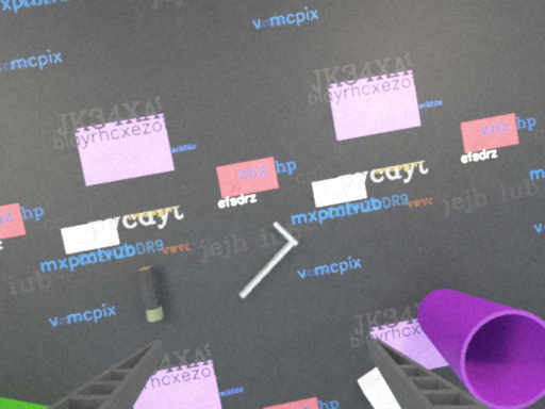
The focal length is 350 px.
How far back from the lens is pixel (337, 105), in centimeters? 33.8
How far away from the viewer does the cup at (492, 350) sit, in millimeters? 313
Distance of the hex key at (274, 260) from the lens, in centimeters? 33.6
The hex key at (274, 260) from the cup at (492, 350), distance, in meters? 0.212
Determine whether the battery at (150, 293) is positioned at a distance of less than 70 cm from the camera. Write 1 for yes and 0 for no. 1
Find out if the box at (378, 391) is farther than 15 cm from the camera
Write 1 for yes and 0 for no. 1
